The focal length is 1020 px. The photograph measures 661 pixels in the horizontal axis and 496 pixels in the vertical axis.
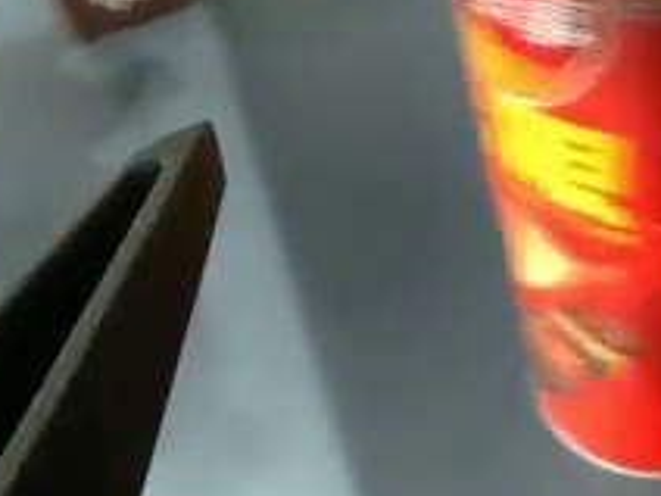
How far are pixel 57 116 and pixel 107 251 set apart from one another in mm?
337

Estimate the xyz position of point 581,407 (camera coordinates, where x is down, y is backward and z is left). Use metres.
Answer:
(0.043, -0.268, -0.067)

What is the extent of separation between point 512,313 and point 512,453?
48mm

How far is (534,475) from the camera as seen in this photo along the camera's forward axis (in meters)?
0.294

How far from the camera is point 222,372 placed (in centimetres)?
34.1

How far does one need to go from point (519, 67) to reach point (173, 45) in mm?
289

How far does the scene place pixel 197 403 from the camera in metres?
0.336

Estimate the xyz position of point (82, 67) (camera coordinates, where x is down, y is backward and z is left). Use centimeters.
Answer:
(-7.5, -44.3, 9.8)

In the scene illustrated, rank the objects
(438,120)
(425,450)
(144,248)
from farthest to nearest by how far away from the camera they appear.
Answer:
(438,120)
(425,450)
(144,248)

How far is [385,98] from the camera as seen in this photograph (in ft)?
1.304

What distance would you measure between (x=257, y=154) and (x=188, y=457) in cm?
12.0

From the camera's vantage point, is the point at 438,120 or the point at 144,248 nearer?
the point at 144,248

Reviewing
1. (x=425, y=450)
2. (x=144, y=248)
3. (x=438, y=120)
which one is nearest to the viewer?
(x=144, y=248)

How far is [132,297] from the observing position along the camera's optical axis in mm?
101

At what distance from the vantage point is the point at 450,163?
37.0 centimetres

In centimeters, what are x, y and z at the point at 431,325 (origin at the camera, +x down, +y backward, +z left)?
(2.5, -33.2, -3.4)

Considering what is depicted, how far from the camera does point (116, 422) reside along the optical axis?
98 mm

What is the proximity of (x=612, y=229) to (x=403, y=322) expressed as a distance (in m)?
0.146

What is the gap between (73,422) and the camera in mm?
89

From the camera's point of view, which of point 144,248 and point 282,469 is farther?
point 282,469

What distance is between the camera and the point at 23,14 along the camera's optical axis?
471 mm
